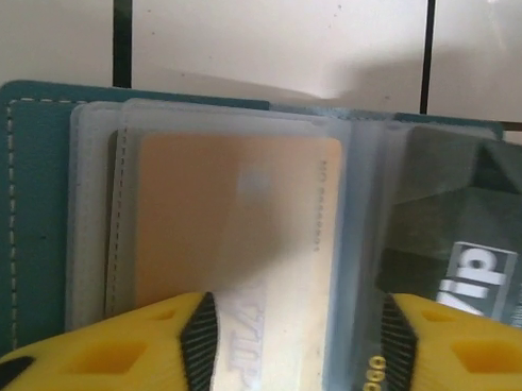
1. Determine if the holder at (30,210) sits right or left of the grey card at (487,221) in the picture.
left
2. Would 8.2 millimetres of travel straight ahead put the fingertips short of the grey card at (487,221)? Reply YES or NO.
YES.
